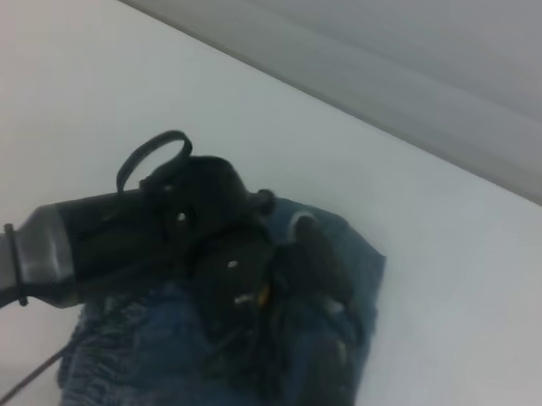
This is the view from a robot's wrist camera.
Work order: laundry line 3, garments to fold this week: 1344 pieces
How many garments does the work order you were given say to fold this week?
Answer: 1344 pieces
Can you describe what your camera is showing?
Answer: A dark gripper or tool with a strap-like loop is over a piece of crumpled fabric lying on a plain, pale surface.
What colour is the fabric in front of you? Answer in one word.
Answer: Blue
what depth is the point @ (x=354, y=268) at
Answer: 623 mm
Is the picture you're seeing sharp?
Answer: No, it looks soft and blurry.
